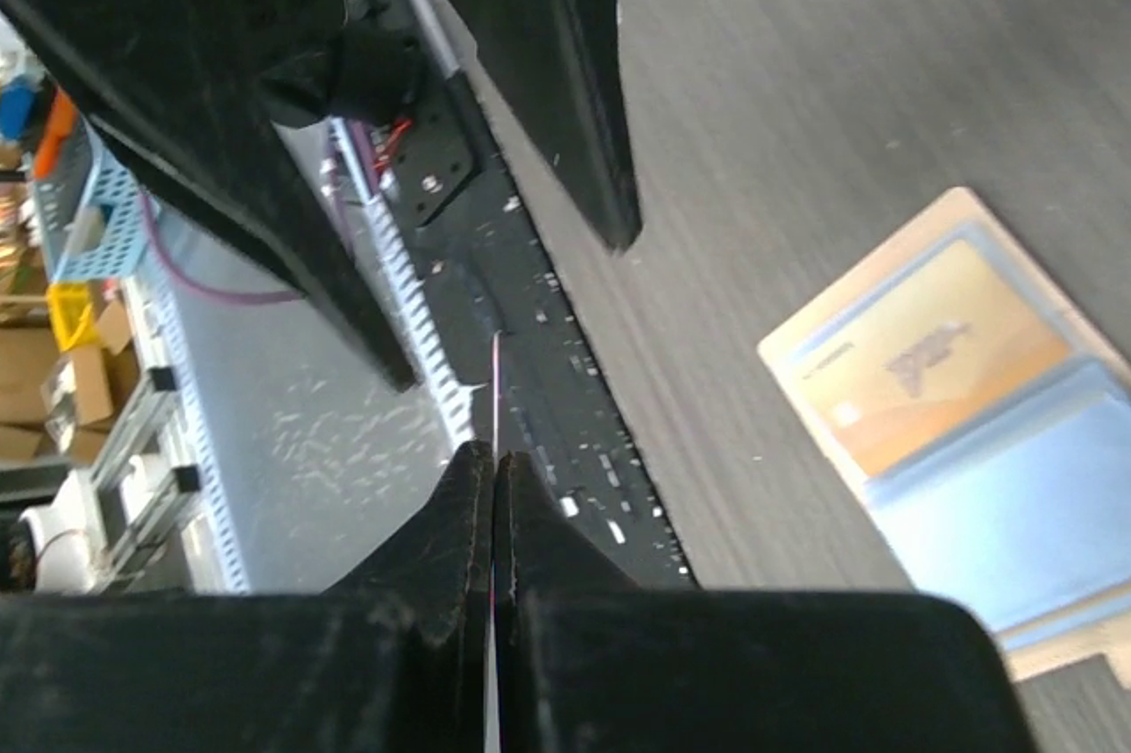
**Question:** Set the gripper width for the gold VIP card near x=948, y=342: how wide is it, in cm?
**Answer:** 5.6

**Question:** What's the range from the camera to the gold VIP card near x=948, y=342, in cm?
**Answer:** 28.7

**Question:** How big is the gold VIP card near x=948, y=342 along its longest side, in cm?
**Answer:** 8.6

